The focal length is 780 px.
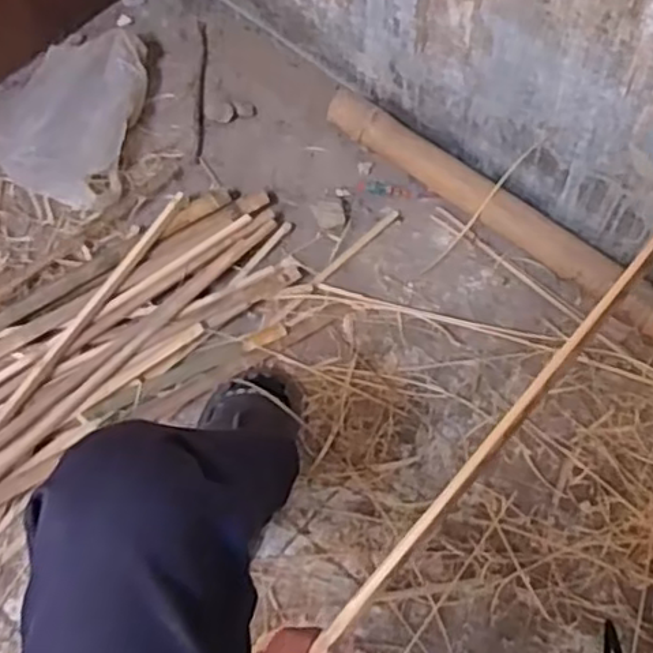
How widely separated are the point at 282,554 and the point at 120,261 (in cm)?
49.1

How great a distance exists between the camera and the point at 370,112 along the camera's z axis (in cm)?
126.5

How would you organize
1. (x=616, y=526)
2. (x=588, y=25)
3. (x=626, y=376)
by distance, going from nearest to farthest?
(x=588, y=25) → (x=616, y=526) → (x=626, y=376)

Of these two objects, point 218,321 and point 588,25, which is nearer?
point 588,25

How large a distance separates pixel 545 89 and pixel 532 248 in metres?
0.264

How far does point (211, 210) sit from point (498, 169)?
0.461m

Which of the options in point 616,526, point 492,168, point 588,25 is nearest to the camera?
point 588,25

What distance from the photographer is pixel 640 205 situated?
3.405ft

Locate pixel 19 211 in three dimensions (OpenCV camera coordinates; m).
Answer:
(-0.483, -0.187, 1.316)

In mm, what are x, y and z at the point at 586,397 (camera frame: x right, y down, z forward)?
(375, 101, 1087)

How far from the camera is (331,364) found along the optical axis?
1151 millimetres

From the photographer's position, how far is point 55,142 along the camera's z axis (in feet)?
4.286

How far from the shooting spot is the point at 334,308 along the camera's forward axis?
118.8 cm

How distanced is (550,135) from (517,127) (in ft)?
0.194

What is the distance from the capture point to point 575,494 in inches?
40.97

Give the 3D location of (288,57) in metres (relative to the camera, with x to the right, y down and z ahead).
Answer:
(-0.066, -0.492, 1.416)

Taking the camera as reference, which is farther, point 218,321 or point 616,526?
point 218,321

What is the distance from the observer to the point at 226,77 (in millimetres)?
1413

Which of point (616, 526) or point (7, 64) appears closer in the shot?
point (616, 526)

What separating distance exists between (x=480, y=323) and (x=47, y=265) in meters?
0.671

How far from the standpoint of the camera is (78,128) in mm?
1316

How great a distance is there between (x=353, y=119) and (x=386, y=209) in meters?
0.160

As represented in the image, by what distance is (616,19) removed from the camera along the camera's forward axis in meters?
0.848
